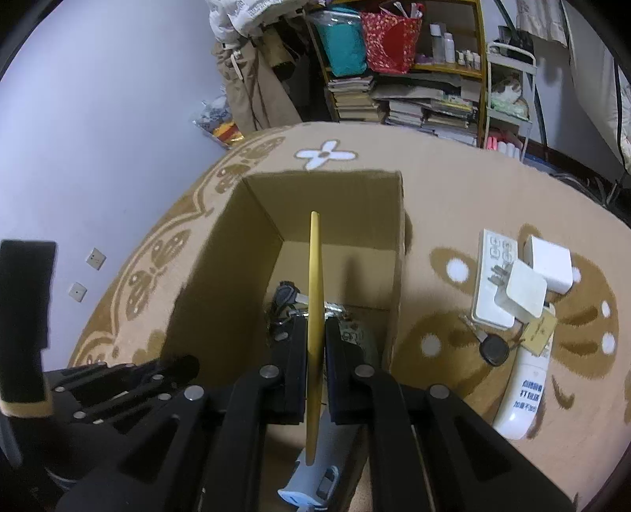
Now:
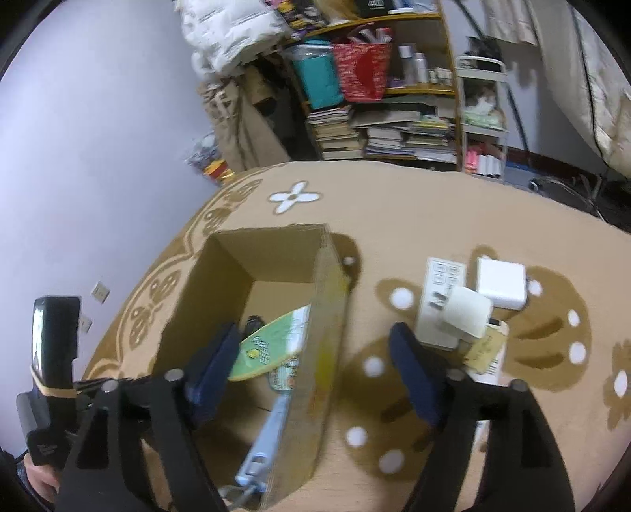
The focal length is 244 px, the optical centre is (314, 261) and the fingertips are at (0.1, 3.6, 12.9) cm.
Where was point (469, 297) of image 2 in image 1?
[530, 274]
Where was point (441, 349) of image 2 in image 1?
[495, 327]
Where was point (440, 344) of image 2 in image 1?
[496, 322]
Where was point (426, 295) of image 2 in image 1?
[485, 269]
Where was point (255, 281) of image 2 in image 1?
[285, 241]
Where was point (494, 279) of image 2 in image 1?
[546, 259]
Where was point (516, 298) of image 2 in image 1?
[565, 282]
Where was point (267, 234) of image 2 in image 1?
[320, 181]
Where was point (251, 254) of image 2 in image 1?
[288, 207]
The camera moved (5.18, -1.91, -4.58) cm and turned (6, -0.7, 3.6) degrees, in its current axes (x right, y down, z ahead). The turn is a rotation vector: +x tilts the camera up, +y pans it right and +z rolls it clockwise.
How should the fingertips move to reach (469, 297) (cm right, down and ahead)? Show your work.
Same point in image 1: (530, 274)
Lens distortion: too large to triangulate
Depth by eye ≈ 20.6 cm
Right of the camera ≈ 15.5 cm
Down from the camera ≈ 3.5 cm
From the fingertips = (right, down, depth) - fingertips = (15.5, 3.5, 20.6) - (0.1, 3.6, 12.9) = (15.4, -0.1, 7.7) cm
Between the fingers? no
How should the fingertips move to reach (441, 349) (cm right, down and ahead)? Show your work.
Same point in image 1: (495, 327)
Lens distortion: too large to triangulate
Depth by eye ≈ 21.5 cm
Right of the camera ≈ 13.1 cm
Down from the camera ≈ 9.0 cm
From the fingertips = (right, down, depth) - fingertips = (13.1, 9.0, 21.5) - (0.1, 3.6, 12.9) = (13.0, 5.4, 8.6) cm
Between the fingers? no
